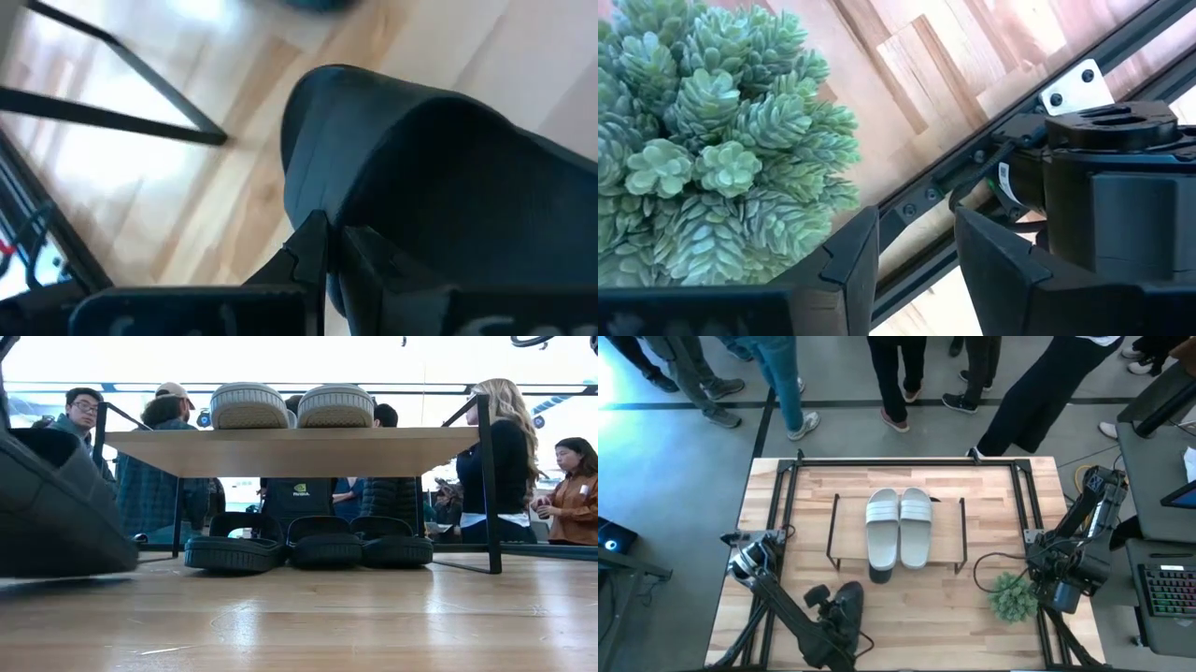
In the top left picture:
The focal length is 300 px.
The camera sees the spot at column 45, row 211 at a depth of 32.6 cm.
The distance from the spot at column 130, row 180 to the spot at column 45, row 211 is 12.5 cm.
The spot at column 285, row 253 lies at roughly 7.2 cm from the camera.
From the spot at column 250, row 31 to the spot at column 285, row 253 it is 20.2 cm.
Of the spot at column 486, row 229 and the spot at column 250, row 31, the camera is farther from the spot at column 250, row 31.
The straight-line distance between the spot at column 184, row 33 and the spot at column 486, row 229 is 26.6 cm.
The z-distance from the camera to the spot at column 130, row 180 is 29.1 cm.
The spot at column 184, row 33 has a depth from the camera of 25.9 cm.
